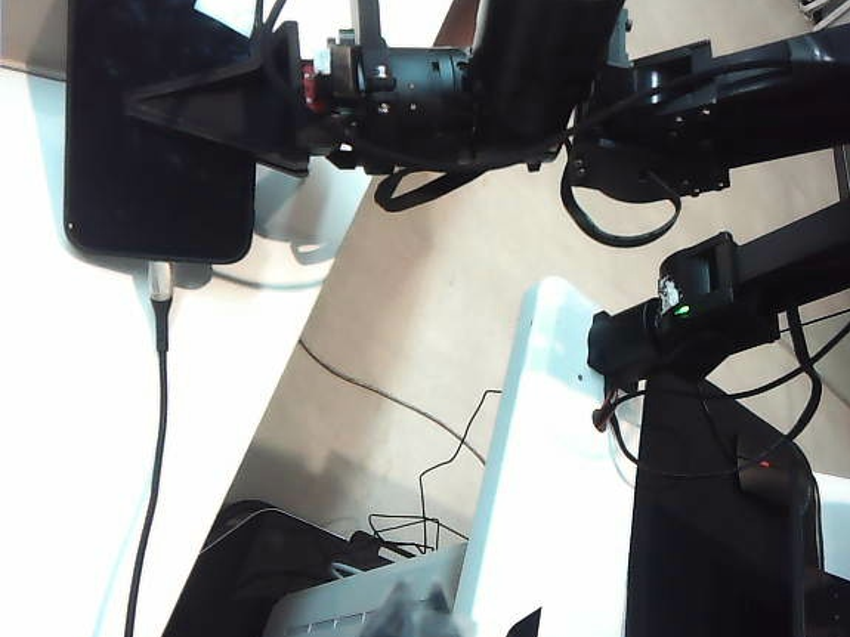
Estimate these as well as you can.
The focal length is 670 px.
How far forward of the tool tip is the phone seen at (160, 195), along the tool axis (centimetres)? Answer: The phone seen at (160, 195) is 24.6 cm ahead.
How far should you strafe to line up with the phone seen at (160, 195) (centimetres)? Answer: 14.8 cm left or so.
